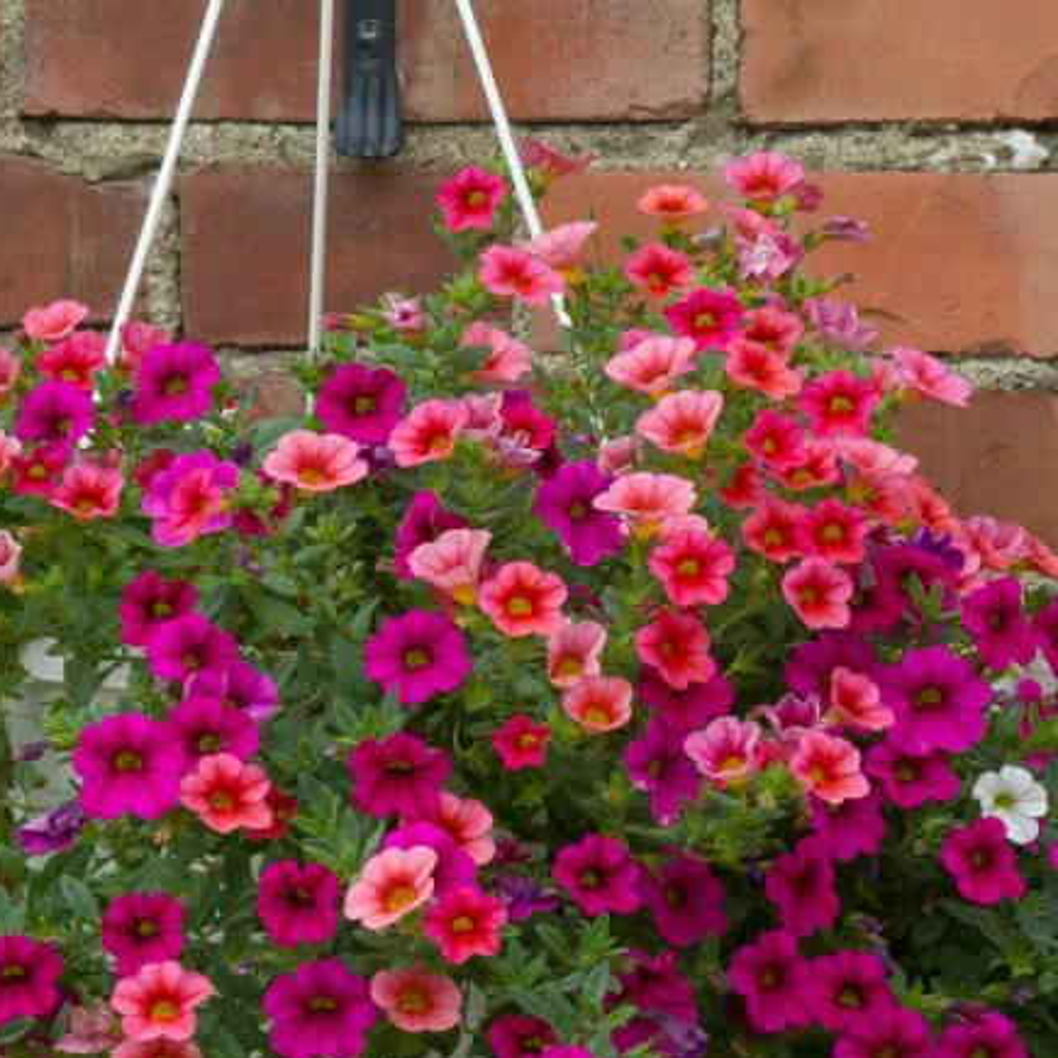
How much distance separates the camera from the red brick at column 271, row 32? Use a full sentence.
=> The depth of the red brick at column 271, row 32 is 124 cm.
